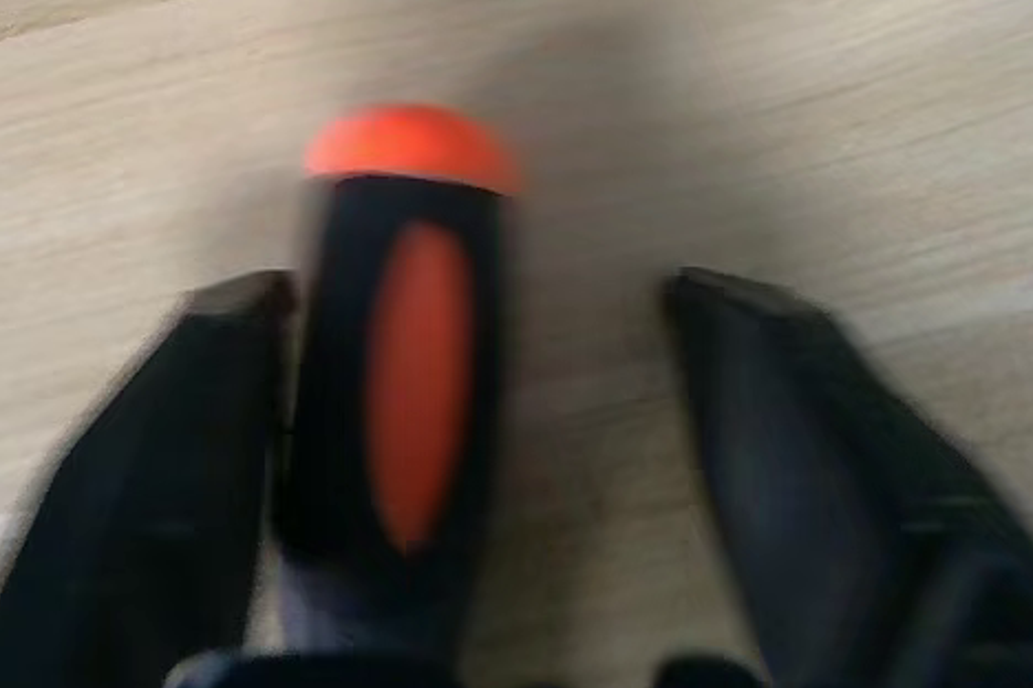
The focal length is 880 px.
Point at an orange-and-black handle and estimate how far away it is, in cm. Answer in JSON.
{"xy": [385, 492], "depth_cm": 8.9}
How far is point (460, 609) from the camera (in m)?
0.09
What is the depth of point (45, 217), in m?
0.13
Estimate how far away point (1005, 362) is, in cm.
10.8
